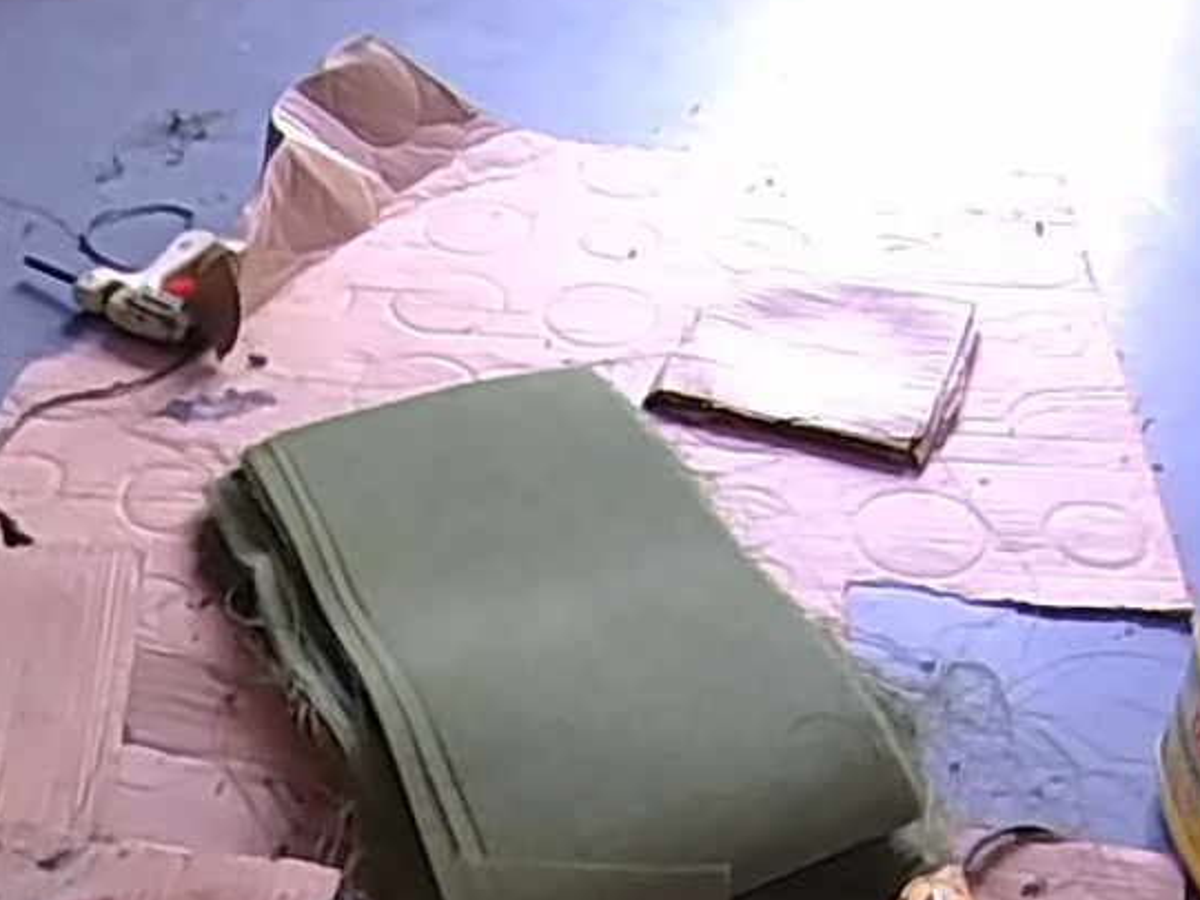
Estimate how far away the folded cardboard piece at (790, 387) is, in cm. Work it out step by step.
Opposite edges: (682, 331), (964, 393)
Real size: about 29.6 cm
Size in the image = sqrt((964 - 682)^2 + (393 - 331)^2) = 289 px
Focal length: about 1480 px
Depth = focal length * real size / size in the image = 1480 * 29.6 / 289 = 151.6 cm
